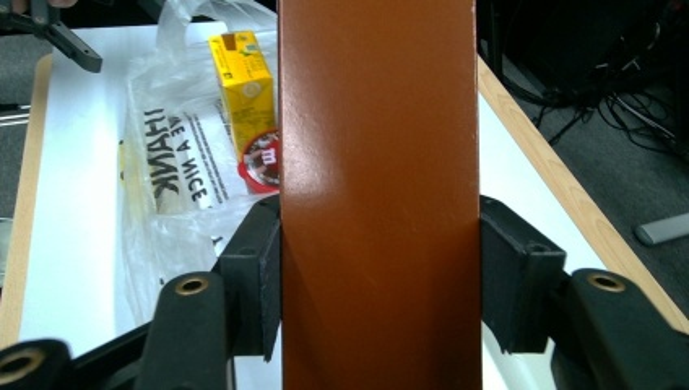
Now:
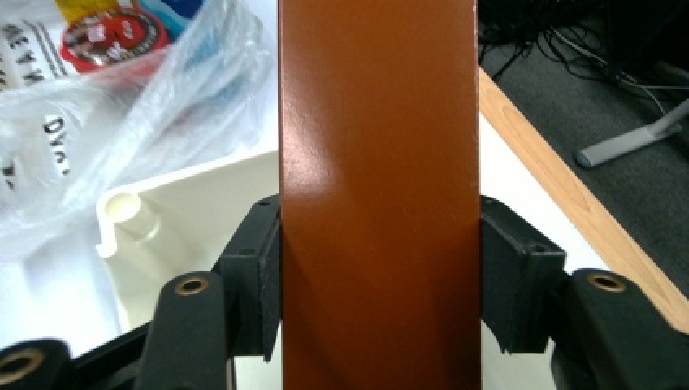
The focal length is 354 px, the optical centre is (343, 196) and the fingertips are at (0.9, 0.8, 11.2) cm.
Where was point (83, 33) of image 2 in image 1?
[258, 155]
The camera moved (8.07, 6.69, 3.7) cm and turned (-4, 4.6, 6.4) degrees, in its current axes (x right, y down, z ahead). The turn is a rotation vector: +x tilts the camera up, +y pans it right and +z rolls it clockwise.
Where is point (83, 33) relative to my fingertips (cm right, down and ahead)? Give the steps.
Same point in image 1: (258, 155)
Lens distortion: small
Without the rotation = (258, 155) rotated by (4, -4.6, -6.4) degrees = (221, 140)
Disparity in x = 221 - 83 = 138 px
Pixels from centre = 221 - 343 = -122 px
Depth = (focal length * move right - pixels from centre * move ahead) / disparity = (354 * 8.07 - (-122) * 3.7) / 138 = (2856.78 - (-451.4)) / 138 = 3308.18 / 138 = 24.0 cm
Right of the camera: about -17.8 cm
Down from the camera: about -11.2 cm
Offset = (right, down, depth) - fingertips = (-17.8, -11.2, 24.0) - (0.9, 0.8, 11.2) = (-18.7, -12.0, 12.8) cm
Would closing now pinch that exact spot? no
